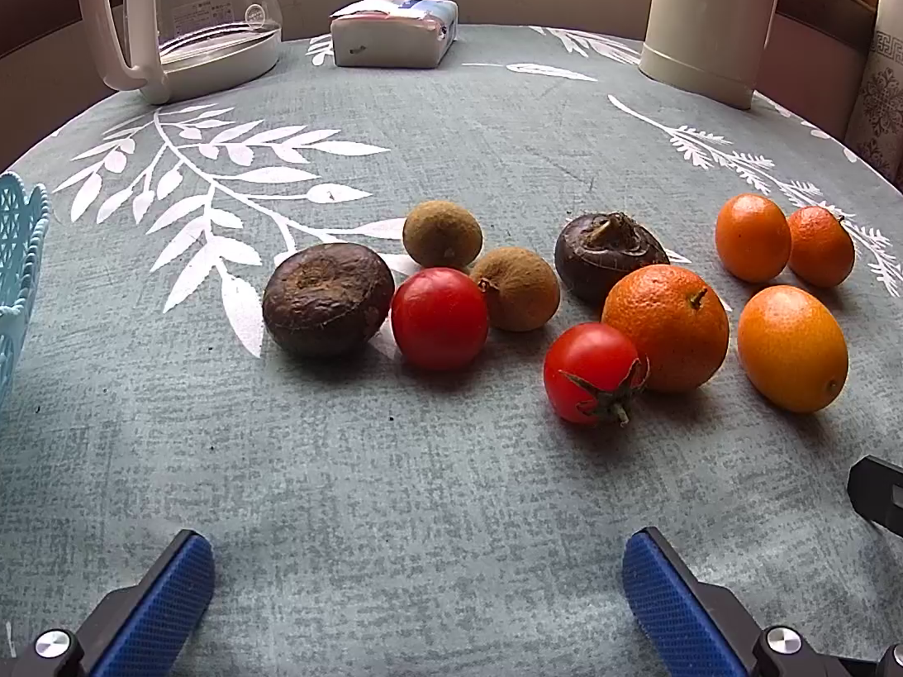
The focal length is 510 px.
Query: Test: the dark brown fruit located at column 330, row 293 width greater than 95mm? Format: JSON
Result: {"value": false}
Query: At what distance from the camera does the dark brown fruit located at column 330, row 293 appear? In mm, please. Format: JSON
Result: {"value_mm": 142}
